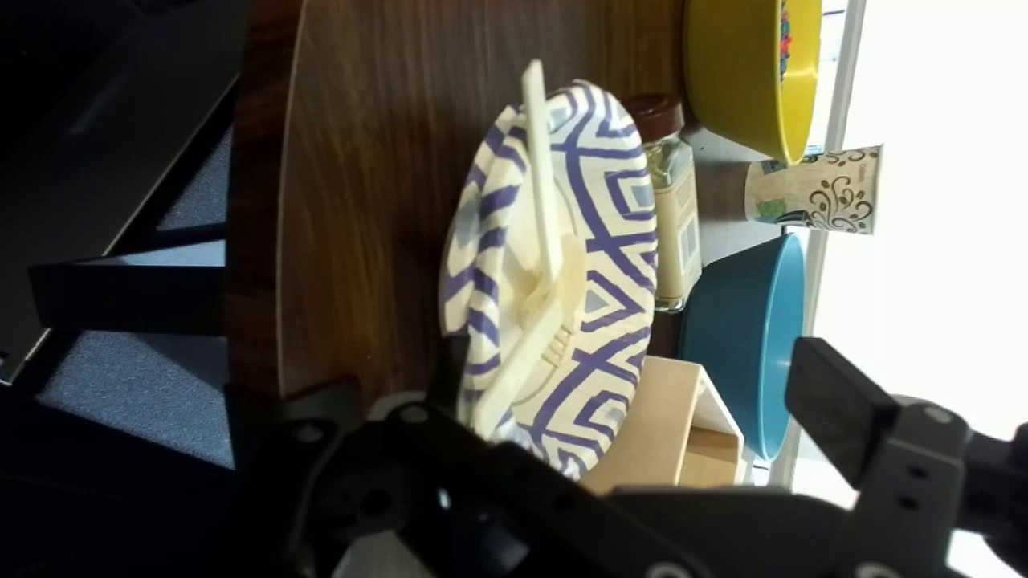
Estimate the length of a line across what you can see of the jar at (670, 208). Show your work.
True size ≈ 10.5 cm
Endpoints: (652, 94), (685, 302)
Size in the image = sqrt((685 - 652)^2 + (302 - 94)^2) = 211 px
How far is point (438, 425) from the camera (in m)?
0.112
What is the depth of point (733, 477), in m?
0.371
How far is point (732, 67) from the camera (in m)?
0.359
